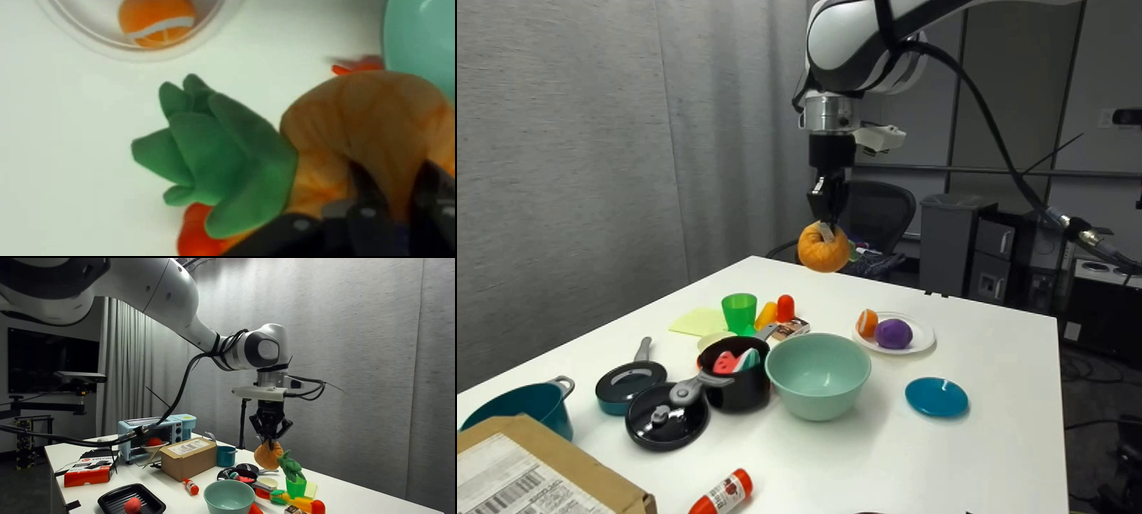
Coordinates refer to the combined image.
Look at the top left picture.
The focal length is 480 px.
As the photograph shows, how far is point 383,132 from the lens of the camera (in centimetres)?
15.4

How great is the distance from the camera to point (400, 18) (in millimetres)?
346

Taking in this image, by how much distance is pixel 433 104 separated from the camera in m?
0.157

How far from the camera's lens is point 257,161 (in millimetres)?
166

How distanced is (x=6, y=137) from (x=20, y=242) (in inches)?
4.40

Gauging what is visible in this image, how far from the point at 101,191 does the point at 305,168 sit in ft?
1.127

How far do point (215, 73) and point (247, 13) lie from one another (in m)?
0.058

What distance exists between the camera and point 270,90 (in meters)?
0.417

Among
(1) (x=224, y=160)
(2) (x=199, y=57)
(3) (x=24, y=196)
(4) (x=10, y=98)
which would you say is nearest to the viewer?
(1) (x=224, y=160)

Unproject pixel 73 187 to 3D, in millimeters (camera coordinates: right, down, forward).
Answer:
(-143, 56, 472)

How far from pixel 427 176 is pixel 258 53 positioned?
11.14 inches

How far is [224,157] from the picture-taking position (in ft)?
0.595

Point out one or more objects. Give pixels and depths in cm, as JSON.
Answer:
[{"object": "pineapple", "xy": [380, 111], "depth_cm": 15.9}]

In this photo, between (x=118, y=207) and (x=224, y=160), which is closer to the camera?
(x=224, y=160)

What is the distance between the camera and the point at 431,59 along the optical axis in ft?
1.232

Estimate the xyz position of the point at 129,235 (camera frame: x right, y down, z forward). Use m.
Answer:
(-0.095, 0.105, 0.482)

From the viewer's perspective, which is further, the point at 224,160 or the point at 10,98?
the point at 10,98

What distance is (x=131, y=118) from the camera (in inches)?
17.28
